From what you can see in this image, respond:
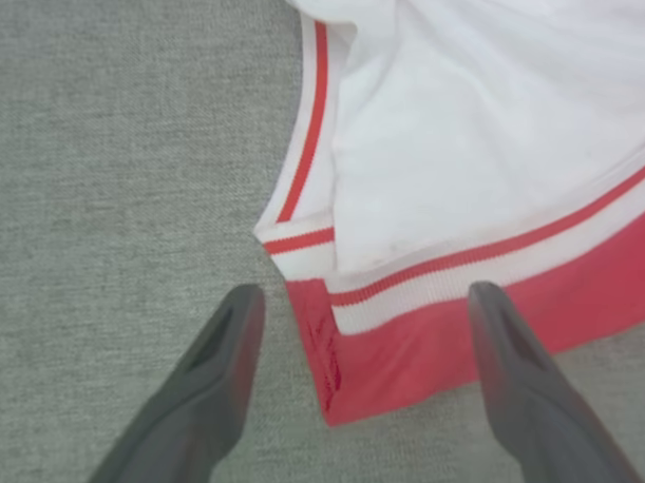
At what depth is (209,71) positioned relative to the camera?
0.170 metres

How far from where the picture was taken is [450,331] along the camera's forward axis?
5.27 inches

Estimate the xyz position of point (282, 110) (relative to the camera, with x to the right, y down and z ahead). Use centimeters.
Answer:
(-1.2, -4.1, 16.5)

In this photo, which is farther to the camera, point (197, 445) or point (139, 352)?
point (139, 352)

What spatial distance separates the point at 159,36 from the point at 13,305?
93mm

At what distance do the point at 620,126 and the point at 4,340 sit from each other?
18.5 cm

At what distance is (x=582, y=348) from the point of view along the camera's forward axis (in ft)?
0.470

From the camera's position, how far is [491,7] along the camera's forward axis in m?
0.161

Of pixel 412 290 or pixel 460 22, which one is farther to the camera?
pixel 460 22

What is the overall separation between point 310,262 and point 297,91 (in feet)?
0.186

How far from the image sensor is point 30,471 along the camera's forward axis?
138 mm

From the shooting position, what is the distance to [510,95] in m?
0.152

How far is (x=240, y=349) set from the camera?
90 millimetres

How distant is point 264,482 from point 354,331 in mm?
46

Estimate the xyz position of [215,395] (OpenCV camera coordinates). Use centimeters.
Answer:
(-1.6, 2.4, 8.1)

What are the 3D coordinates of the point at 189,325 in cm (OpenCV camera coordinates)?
(-3.6, 2.3, 14.7)

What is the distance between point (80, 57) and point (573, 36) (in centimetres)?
15.6

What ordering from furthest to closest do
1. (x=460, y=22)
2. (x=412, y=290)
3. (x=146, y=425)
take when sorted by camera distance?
(x=460, y=22), (x=412, y=290), (x=146, y=425)

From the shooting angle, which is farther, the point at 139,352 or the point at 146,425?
the point at 139,352

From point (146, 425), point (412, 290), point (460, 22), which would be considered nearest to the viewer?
point (146, 425)

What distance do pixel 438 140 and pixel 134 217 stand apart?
0.296 ft

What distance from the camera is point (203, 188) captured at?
15.7 cm

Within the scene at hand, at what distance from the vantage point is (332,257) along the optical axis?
0.481 feet
